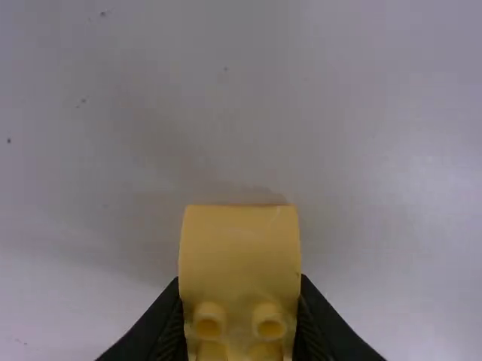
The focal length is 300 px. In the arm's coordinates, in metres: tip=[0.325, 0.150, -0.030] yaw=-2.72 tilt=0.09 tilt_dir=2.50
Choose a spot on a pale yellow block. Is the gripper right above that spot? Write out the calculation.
Pale yellow block: pixel (239, 256)
Spot straight below the gripper: (244, 292)
Offset right in the image ≈ -0.002 m
Offset up in the image ≈ 0.023 m
Image right, in the arm's axes = (cos(yaw), sin(yaw)) = (cos(-2.72), sin(-2.72)) = (-0.912, -0.409)
Image up, in the arm's axes = (-sin(yaw), cos(yaw)) = (0.409, -0.912)
Move = offset right × image right + offset up × image up = -0.002 × (-0.912, -0.409) + 0.023 × (0.409, -0.912) = (0.011, -0.020) m
Goal = tip + move = (0.325, 0.150) + (0.011, -0.020) = (0.336, 0.130) m
Distance to move = √(0.011² + (-0.020)²) = 0.023 m
Lined up (within 0.02 m)? 0.023 ≥ 0.02, so no
